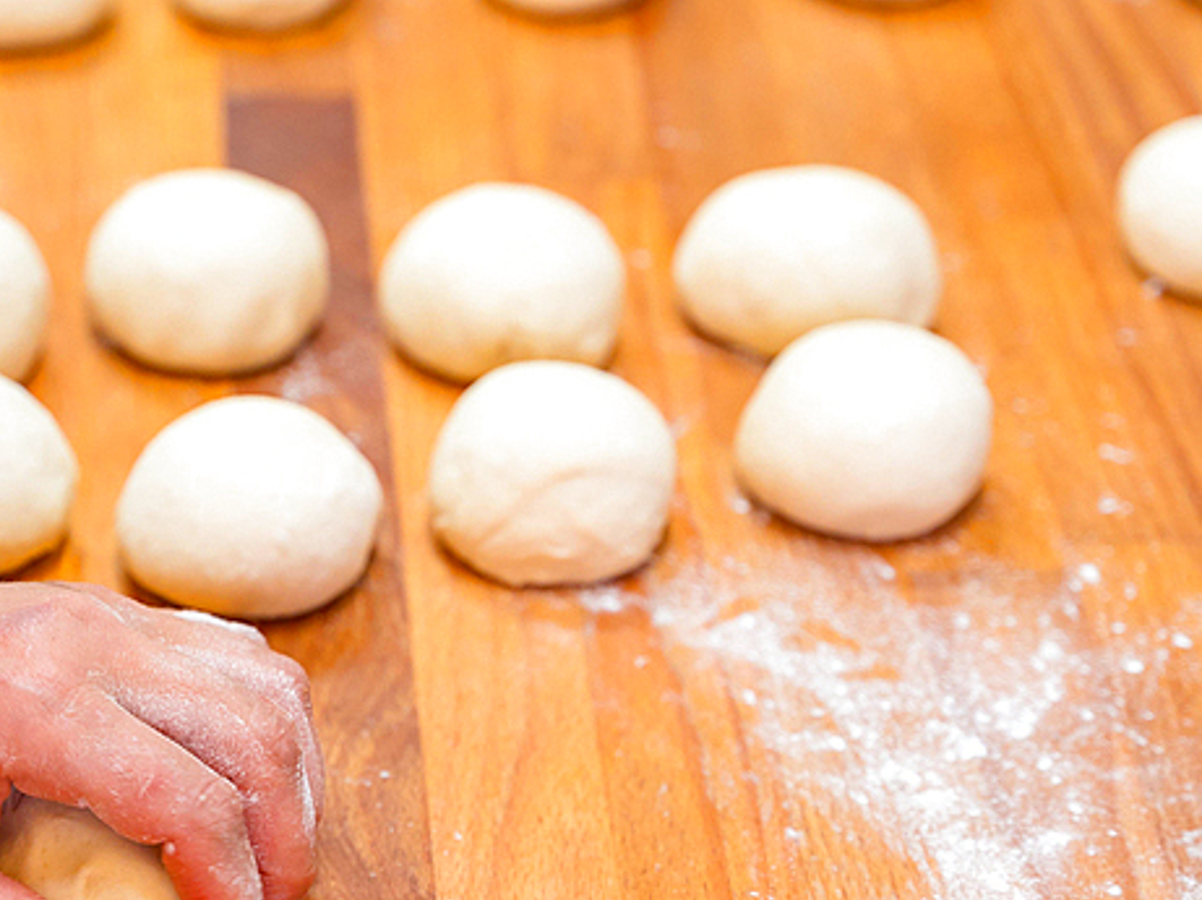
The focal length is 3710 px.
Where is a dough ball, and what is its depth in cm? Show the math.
Location: (804, 256)
Opposite edges: (671, 270), (934, 246)
Apparent span = sqrt((934 - 671)**2 + (270 - 246)**2) = 264 px
True span ~ 6.5 cm
Depth = focal length * true span / apparent span = 3710 * 6.5 / 264 = 91.3 cm
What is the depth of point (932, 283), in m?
0.923
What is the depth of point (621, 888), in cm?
77.2
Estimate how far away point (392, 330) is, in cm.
91.9
